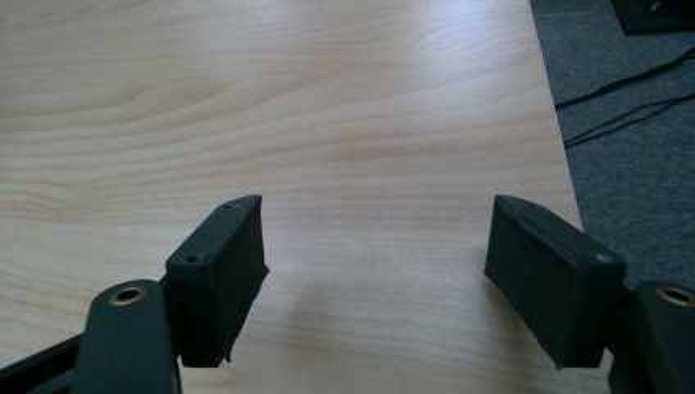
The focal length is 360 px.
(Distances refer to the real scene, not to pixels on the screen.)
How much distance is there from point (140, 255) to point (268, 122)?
3.03 inches

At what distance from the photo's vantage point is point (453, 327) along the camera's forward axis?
0.104 meters

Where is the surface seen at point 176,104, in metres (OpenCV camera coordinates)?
(-0.089, -0.048, 0.185)

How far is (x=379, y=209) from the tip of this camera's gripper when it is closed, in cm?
1.7

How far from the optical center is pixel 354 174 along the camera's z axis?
140 millimetres

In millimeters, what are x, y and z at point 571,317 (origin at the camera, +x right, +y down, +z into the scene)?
(41, 22, 65)

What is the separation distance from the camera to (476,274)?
11.1cm

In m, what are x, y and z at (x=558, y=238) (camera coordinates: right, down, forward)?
(0.041, 0.008, 0.069)

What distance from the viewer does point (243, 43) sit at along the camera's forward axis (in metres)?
0.203

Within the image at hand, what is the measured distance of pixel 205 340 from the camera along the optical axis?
0.071 m

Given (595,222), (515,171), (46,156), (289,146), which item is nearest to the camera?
(515,171)

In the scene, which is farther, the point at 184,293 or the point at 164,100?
the point at 164,100

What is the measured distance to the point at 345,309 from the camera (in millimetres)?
113

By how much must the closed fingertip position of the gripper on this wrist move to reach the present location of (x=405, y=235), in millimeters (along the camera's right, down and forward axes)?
(11, 7, 10)

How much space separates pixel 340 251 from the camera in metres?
0.123

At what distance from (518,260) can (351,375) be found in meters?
0.058

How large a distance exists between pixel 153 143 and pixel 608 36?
4.673ft

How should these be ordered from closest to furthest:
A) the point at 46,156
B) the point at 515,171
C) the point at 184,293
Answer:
the point at 184,293, the point at 515,171, the point at 46,156

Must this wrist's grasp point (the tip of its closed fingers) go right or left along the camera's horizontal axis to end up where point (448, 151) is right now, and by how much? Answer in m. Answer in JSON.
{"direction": "right", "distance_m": 0.030}

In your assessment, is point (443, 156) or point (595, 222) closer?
point (443, 156)

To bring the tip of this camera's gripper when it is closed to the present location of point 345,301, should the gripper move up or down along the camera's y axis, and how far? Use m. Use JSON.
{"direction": "down", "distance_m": 0.027}

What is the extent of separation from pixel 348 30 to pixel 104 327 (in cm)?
17.7

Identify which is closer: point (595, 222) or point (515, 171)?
point (515, 171)

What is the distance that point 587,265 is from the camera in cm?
6.2

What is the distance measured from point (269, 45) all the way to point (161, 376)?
184 millimetres

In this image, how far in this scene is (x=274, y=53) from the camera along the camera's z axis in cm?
19.2

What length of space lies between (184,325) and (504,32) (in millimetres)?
177
